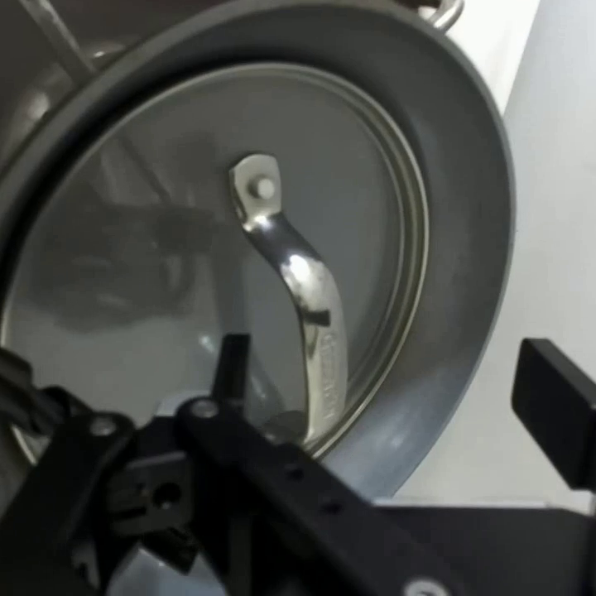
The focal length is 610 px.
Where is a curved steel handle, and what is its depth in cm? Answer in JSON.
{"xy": [315, 307], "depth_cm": 18.7}
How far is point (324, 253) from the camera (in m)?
0.23
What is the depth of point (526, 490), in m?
0.38
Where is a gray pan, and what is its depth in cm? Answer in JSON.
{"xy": [471, 198], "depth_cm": 23.2}
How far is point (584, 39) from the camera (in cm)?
31.2
